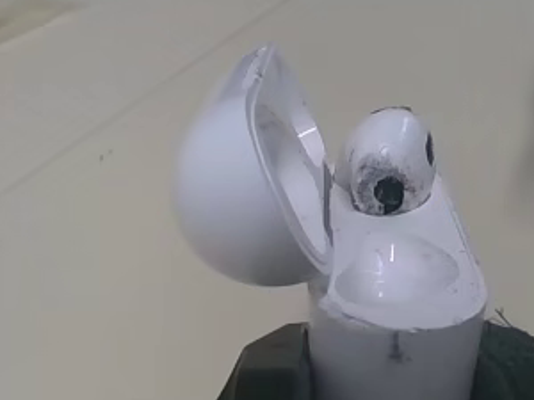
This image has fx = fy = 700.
The estimated width of the earbud seen at (385, 171) is 11 mm.
